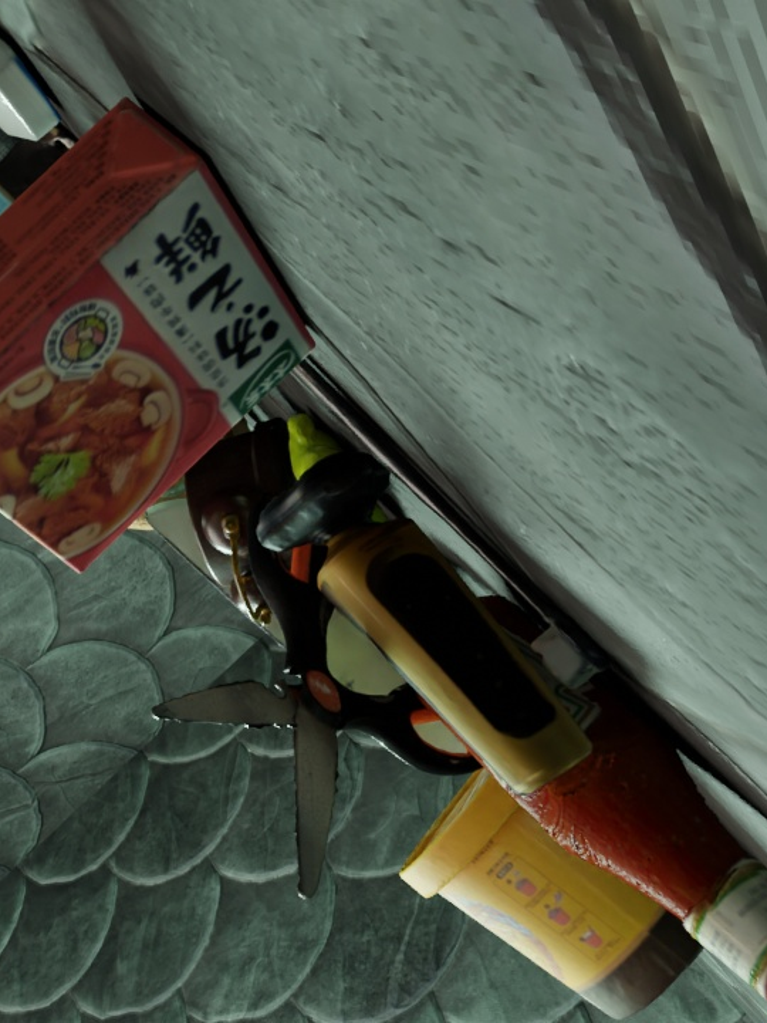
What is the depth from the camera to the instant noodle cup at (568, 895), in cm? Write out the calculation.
Opposite edges: (436, 818), (664, 992)
Real span parallel to the image plane ≈ 13.2 cm
Apparent span = √((664 − 436)² + (992 − 818)²) = 287 px
Focal length ≈ 1300 px
Depth = focal length × real span / apparent span = 1300 × 13.2 / 287 = 59.8 cm
